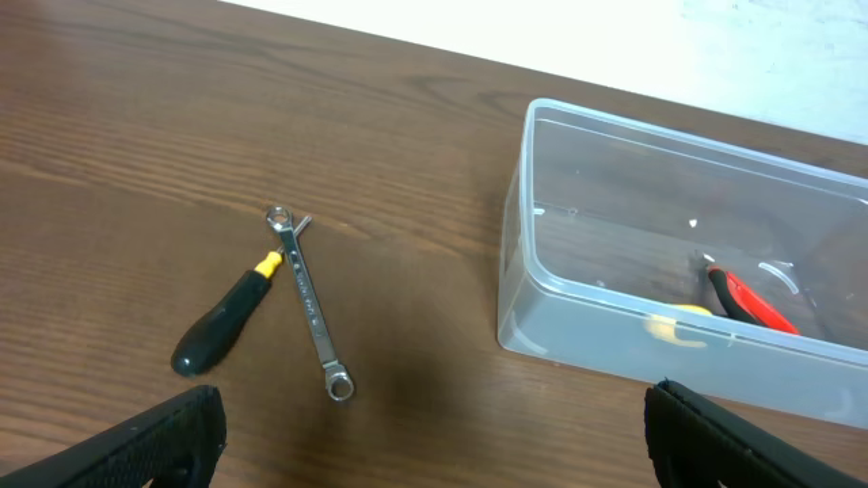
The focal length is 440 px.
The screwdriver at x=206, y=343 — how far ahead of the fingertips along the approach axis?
140 millimeters or so.

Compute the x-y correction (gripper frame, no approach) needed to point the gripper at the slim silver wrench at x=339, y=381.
You'd move 61 millimeters to the left and 125 millimeters down.

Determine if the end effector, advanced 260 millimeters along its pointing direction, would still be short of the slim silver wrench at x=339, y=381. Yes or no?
no

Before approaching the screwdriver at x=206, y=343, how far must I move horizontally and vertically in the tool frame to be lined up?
The in-plane displacement from the gripper axis to the screwdriver at x=206, y=343 amounts to 139 millimeters to the left and 98 millimeters down.

